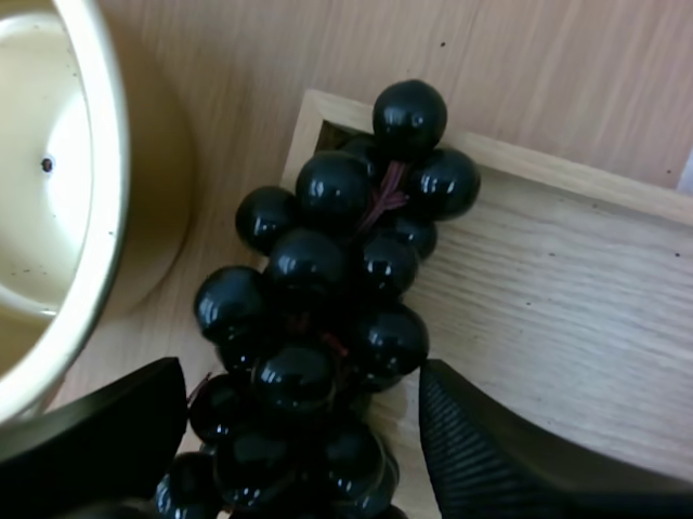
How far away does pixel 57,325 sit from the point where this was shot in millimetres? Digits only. 101
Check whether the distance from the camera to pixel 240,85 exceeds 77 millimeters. Yes
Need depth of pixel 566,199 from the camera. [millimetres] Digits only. 136
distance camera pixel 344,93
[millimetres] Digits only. 152
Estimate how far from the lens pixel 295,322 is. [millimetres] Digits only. 107
